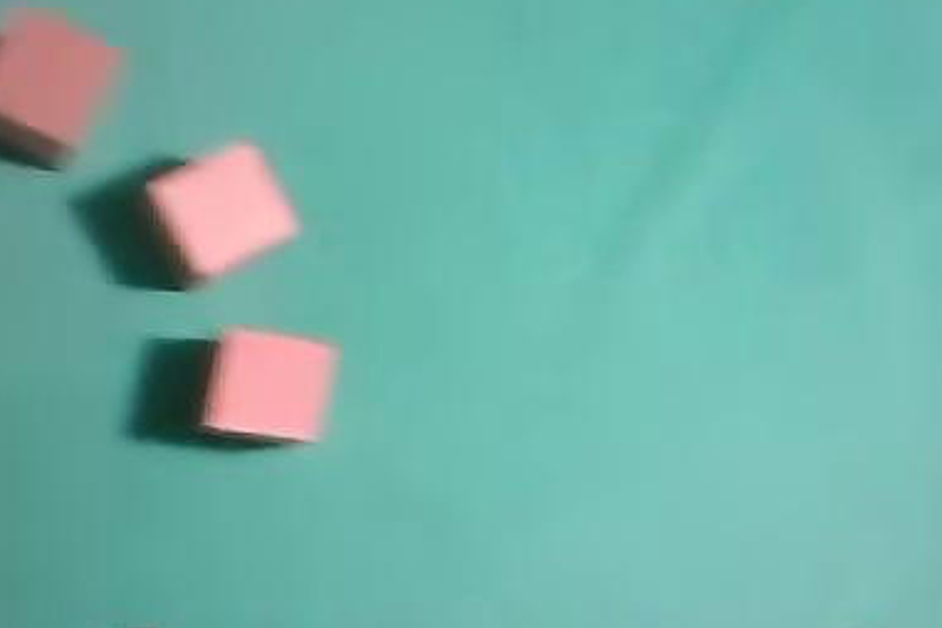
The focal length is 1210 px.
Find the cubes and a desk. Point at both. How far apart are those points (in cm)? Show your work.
Cubes: pixel (231, 208), depth ≈ 35.3 cm
Desk: pixel (703, 305), depth ≈ 43.6 cm
Gap in the image plane ≈ 15.3 cm
Depth gap = 43.6 − 35.3 = 8.3 cm
Total distance = √(gap in the image plane² + depth gap²) = √(15.3² + 8.3²) = 17.4 cm
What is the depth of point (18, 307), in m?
0.352
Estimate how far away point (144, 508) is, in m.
0.358
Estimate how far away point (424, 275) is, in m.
0.399
